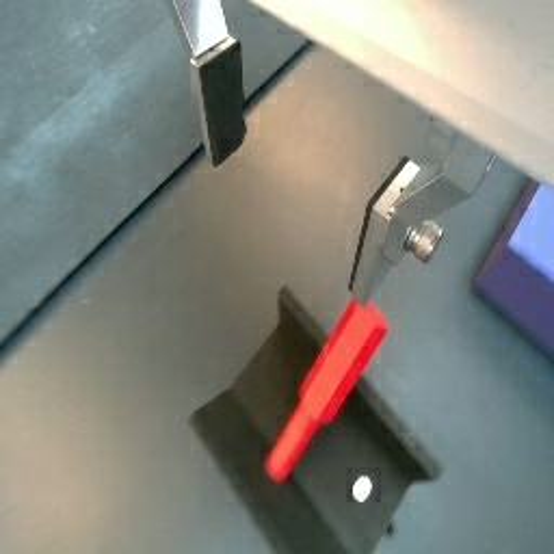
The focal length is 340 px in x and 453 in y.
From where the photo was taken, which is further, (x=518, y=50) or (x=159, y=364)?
(x=159, y=364)

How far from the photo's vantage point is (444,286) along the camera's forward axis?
0.269m

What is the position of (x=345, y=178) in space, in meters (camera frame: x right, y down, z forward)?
(0.068, -0.067, 0.306)

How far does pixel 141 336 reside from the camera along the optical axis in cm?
26.5

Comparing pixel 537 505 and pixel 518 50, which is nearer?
pixel 518 50

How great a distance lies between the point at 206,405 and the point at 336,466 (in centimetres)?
9.1

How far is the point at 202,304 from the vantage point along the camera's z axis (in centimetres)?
27.2

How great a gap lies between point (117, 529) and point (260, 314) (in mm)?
146

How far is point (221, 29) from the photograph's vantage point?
139 mm

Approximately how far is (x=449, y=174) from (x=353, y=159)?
0.241m

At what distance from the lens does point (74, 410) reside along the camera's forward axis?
9.76 inches

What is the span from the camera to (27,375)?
0.846 feet

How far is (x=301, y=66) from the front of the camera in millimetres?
356

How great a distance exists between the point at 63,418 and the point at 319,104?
0.993 ft

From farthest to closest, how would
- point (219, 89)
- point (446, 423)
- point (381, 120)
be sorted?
point (381, 120)
point (446, 423)
point (219, 89)

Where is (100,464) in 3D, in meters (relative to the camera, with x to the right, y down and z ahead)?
(-0.120, 0.099, 0.235)

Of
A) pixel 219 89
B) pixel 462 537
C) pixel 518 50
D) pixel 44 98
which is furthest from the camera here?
pixel 44 98

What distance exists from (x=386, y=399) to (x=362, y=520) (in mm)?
63

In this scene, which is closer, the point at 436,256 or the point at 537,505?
the point at 537,505

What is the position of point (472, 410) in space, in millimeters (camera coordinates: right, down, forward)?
(143, 71, 237)

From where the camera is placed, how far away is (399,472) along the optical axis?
0.218 m

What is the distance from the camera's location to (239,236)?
29.1 centimetres

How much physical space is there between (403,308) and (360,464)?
9.7 centimetres
